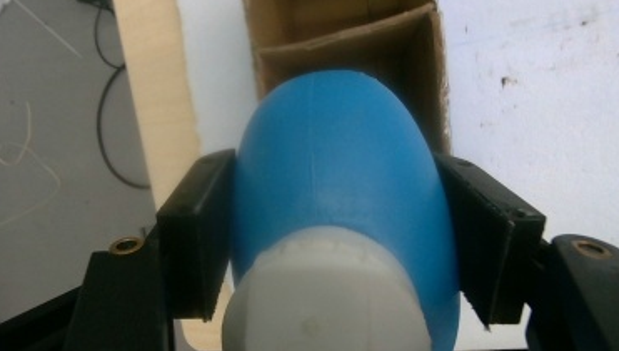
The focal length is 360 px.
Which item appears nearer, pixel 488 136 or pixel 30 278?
pixel 488 136

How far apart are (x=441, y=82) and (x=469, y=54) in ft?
0.569

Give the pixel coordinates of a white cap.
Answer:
(326, 300)

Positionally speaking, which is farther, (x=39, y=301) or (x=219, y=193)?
(x=39, y=301)

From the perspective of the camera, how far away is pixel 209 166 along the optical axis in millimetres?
90

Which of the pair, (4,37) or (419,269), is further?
(4,37)

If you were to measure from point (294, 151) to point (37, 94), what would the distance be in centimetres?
145.6

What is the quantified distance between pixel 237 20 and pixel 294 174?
33.1 cm

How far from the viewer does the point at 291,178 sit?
0.081 m

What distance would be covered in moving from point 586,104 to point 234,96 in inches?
12.79

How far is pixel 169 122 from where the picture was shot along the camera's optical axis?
407 mm

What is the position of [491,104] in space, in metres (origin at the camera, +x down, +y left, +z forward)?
(-0.065, -0.165, 0.333)

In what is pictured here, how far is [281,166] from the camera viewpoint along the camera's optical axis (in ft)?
0.272

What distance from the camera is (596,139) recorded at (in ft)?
1.061

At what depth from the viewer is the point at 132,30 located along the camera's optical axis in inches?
15.56

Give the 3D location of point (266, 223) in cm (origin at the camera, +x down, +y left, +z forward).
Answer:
(1.0, 1.0, 8.0)

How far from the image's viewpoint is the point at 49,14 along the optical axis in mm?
1128

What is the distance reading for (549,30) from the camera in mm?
317
